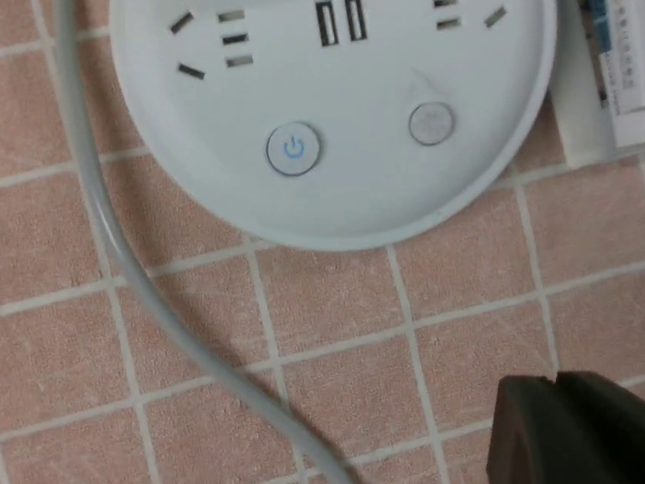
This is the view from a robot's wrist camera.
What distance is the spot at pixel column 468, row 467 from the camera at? 25.6 centimeters from the camera.
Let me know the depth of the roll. I don't see the roll anywhere in the frame.
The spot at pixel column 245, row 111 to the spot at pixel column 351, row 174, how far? Straight line: 3.9 centimeters.
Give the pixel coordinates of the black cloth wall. There isn't a black cloth wall in this view.
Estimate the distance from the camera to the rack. The camera can't see the rack from here.
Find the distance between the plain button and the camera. Roughly 22.7 centimeters from the viewpoint.
